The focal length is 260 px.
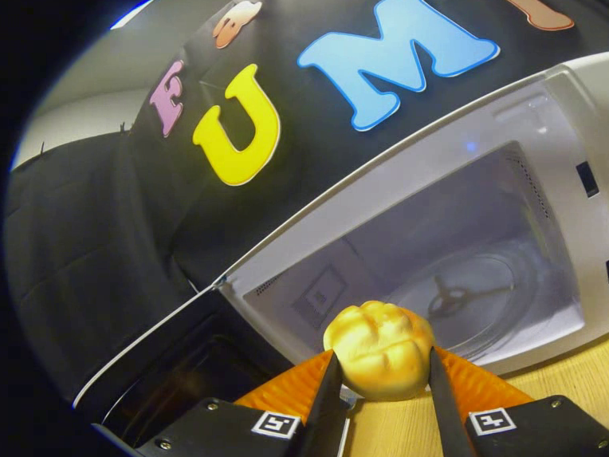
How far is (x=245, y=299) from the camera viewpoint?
23.6 centimetres

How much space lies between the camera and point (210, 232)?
0.759m

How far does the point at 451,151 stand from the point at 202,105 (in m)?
0.770

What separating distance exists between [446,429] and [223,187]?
0.708m

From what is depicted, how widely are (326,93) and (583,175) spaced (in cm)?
47.5

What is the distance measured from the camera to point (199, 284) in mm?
875

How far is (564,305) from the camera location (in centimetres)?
13.0

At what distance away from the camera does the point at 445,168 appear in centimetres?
12.0

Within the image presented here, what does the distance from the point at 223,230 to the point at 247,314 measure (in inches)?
20.97

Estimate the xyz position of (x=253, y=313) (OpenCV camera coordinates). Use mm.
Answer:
(-52, 89, 234)

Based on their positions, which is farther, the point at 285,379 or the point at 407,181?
the point at 407,181

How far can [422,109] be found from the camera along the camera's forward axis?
37.0 centimetres

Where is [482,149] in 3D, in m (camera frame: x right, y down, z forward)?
(0.088, -0.050, 0.107)

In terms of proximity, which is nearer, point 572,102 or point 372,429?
point 572,102

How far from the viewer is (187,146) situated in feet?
2.373

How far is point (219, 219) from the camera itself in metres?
0.722

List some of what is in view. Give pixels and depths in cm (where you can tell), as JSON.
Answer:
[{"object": "food", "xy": [379, 349], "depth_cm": 11.6}, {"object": "door", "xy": [179, 349]}]

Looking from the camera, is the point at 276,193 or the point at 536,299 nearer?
the point at 536,299
